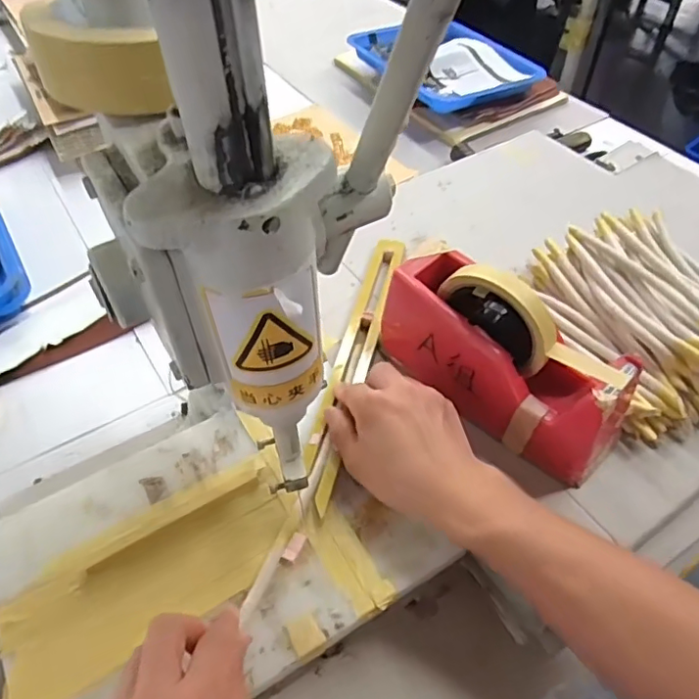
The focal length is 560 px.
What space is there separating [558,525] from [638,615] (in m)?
0.06

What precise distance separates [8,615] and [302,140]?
1.167 ft

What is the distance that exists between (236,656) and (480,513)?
169mm

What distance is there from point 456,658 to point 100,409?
407 millimetres

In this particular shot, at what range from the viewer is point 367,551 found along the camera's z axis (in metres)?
0.40

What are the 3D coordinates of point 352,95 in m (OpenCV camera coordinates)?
(0.006, -0.411, 0.909)

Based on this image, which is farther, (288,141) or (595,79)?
(595,79)

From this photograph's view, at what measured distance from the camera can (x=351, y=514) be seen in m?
0.41

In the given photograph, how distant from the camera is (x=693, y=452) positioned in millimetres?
444

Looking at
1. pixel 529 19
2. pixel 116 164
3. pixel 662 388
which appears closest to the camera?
pixel 116 164

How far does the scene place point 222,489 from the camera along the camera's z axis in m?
0.42

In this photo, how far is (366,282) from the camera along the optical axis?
0.57m

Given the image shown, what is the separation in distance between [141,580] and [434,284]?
300mm

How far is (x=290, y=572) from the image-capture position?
0.39 metres

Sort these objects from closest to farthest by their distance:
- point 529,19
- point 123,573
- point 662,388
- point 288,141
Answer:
point 288,141
point 123,573
point 662,388
point 529,19

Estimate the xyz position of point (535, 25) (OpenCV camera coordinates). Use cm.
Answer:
(61.6, -107.4, 186.8)

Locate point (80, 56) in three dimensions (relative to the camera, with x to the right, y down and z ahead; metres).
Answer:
(-0.126, -0.138, 0.264)

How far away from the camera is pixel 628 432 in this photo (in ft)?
1.48

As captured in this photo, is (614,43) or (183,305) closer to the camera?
(183,305)

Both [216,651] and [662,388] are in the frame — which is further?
[662,388]

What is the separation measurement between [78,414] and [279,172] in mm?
444

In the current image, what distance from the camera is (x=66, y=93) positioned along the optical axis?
277 millimetres

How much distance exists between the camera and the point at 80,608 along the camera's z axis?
374 millimetres
